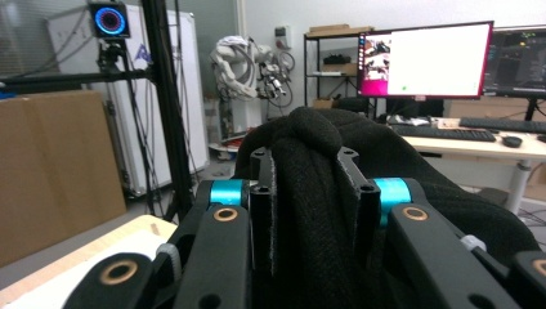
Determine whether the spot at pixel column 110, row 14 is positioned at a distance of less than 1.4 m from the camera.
yes

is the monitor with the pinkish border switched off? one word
No

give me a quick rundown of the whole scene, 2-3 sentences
A black two-finger gripper with bright blue parts is holding a bunched-up piece of black fabric in the foreground. Behind it is a lab or office space with a white robot arm, a whiteboard and a large cardboard box on the left. On the right there's a desk with monitors, keyboards and a mouse.

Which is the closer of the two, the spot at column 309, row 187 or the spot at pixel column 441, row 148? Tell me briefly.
The spot at column 309, row 187 is the nearer one.

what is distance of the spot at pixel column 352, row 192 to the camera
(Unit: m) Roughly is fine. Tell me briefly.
Roughly 0.08 m from the viewpoint.

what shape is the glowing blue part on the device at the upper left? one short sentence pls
It's a round ring.

